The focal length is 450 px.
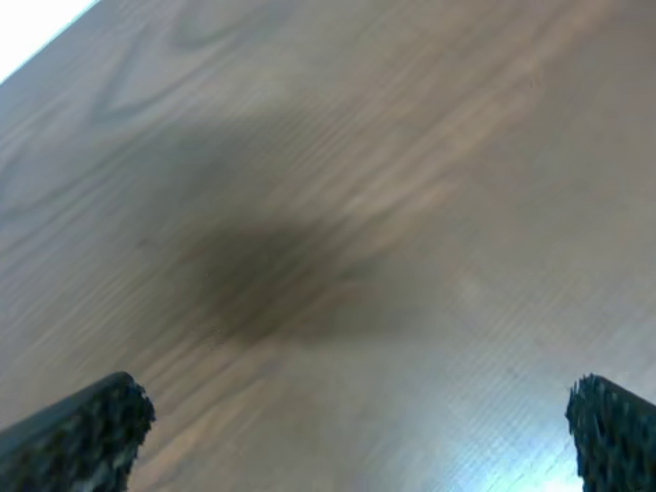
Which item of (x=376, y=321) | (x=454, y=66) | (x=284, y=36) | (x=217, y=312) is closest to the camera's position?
(x=376, y=321)

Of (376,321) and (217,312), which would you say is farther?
(217,312)

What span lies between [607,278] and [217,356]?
0.817ft

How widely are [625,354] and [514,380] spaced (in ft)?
0.22

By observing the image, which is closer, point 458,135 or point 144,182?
point 458,135

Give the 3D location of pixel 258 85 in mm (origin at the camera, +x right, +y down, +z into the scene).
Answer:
(-53, -124, 348)

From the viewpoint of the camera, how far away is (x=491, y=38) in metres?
0.32

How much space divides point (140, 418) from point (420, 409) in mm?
198

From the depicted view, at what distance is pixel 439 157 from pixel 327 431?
0.630 ft

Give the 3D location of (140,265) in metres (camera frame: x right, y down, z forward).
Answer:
(-0.131, 0.014, 0.321)

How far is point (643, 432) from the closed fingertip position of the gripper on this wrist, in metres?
0.05

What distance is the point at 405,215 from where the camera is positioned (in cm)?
29.5

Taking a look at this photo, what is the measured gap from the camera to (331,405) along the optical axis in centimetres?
26.9

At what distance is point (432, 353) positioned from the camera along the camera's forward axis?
0.873 ft

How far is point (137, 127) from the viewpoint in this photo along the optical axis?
35.6 centimetres

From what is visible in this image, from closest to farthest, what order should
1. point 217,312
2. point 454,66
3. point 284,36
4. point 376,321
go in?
point 376,321
point 217,312
point 454,66
point 284,36

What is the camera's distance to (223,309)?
300 mm

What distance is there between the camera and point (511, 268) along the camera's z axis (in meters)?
0.27

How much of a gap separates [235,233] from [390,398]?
0.15m

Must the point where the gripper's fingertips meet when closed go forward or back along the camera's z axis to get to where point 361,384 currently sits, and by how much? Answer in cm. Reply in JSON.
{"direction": "forward", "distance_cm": 17.4}

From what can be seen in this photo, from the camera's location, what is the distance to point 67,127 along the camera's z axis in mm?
368

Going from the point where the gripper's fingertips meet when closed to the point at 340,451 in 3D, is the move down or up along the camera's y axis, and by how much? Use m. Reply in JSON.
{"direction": "down", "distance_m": 0.087}

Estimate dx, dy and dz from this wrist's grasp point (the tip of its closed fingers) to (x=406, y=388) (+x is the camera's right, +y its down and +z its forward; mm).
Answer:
(42, 52, 168)

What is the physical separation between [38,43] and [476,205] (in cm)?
39.1

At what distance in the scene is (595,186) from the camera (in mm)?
277

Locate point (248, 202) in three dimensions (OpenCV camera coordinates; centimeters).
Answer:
(-5.6, -3.0, 31.9)

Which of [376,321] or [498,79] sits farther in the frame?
[498,79]
